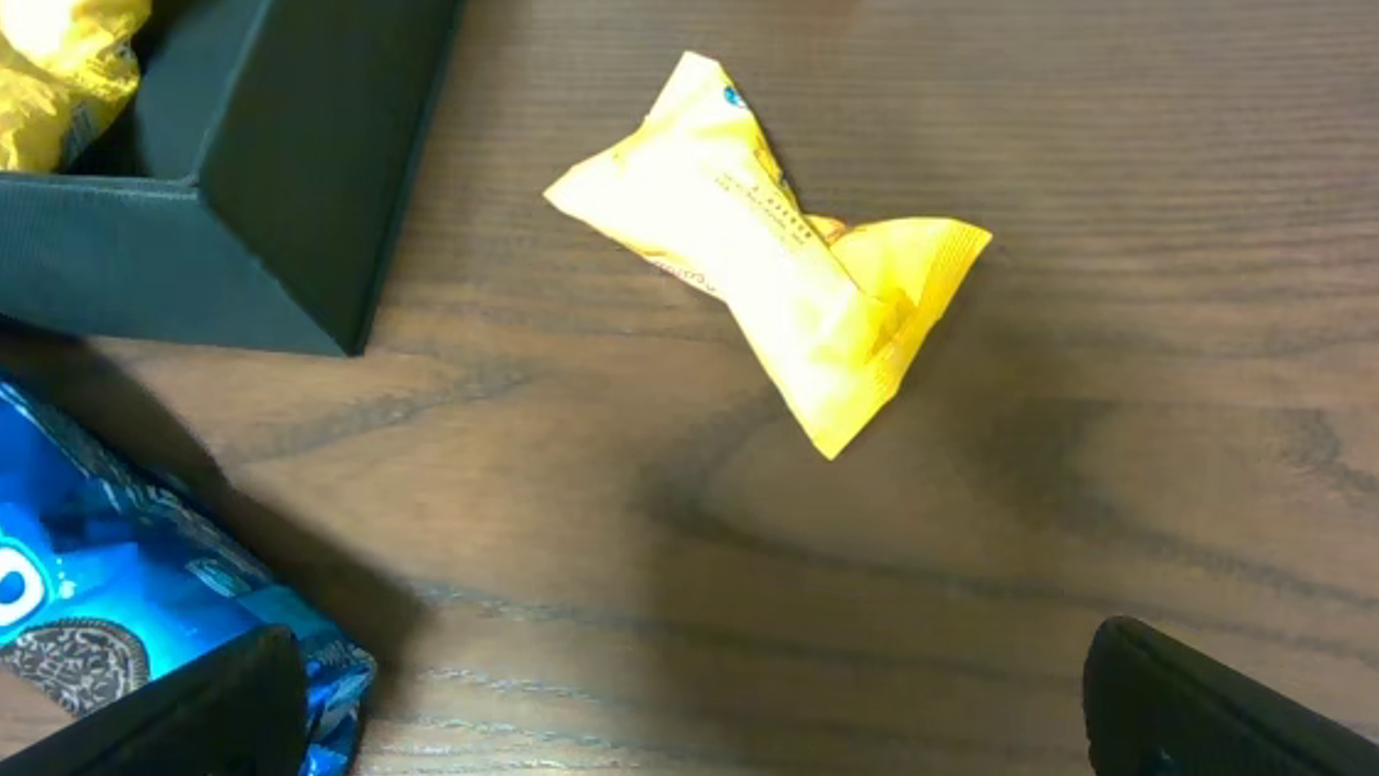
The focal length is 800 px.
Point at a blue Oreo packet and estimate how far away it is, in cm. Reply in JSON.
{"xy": [62, 553], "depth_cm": 16.7}
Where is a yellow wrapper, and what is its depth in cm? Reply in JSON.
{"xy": [833, 291], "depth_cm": 18.6}
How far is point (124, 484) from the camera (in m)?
0.189
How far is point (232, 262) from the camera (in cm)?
18.0
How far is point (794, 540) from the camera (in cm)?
20.3
